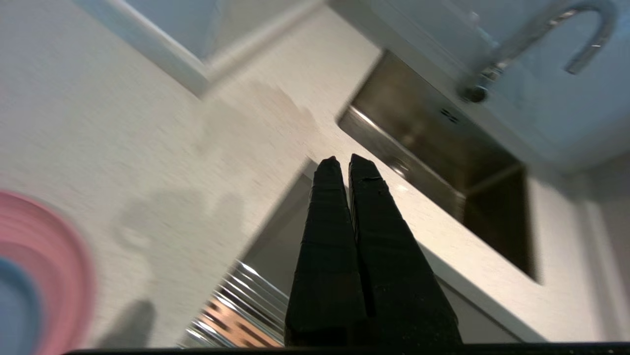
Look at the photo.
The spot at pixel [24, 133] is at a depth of 33.7 centimeters.
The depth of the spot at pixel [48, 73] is 38.7 centimeters.
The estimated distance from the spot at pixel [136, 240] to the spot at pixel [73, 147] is 13.1 centimeters.
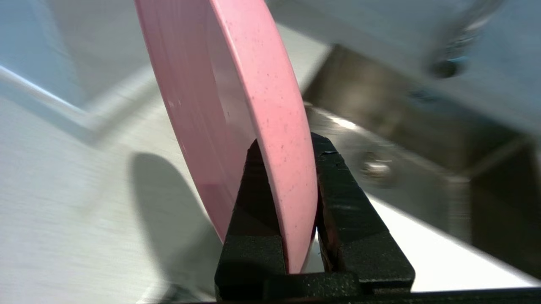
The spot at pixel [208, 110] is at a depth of 19.4 centimeters.
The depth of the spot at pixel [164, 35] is 17.6 centimeters.
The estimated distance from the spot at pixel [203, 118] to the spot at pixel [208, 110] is 1.0 centimeters.
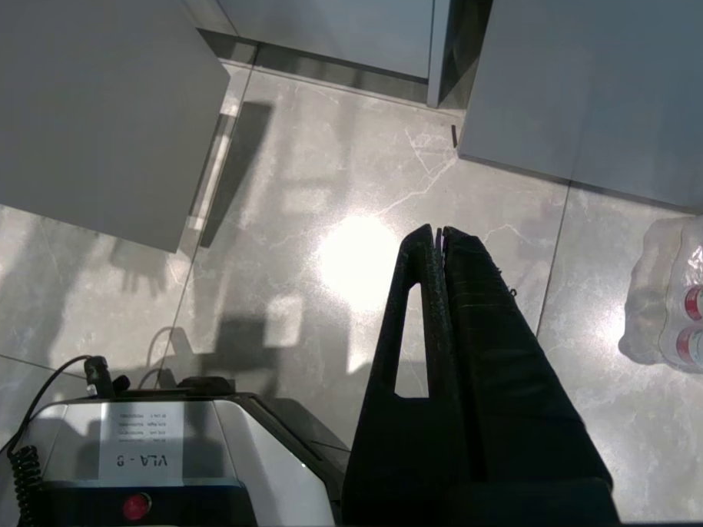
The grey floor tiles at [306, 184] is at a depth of 85.4 centimeters.
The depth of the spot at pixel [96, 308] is 88.9 centimeters.
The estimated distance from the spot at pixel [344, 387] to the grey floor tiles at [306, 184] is 34.5 centimeters.
